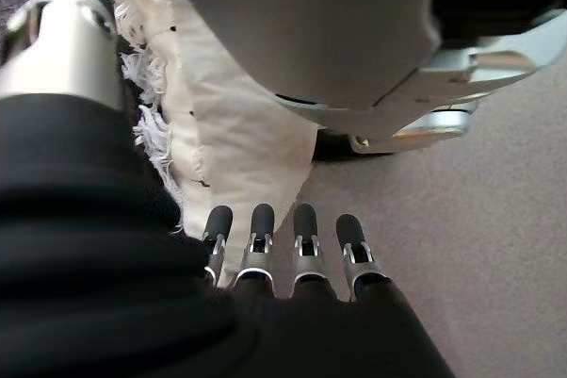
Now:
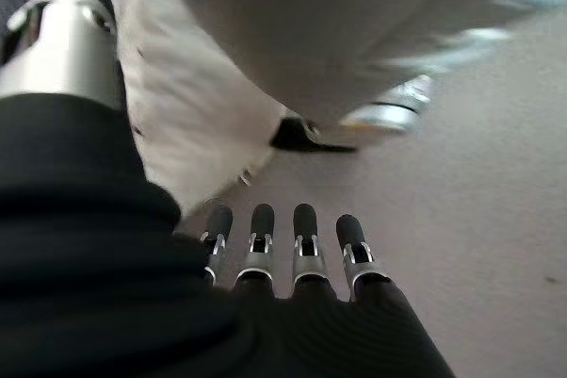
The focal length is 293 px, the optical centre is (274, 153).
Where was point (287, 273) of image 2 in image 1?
hidden
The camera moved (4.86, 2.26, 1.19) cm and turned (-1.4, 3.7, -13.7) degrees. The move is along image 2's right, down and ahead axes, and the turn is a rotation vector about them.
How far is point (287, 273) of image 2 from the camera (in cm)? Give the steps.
In image 1: hidden, so can't triangulate
Estimated depth ≈ 67.3 cm
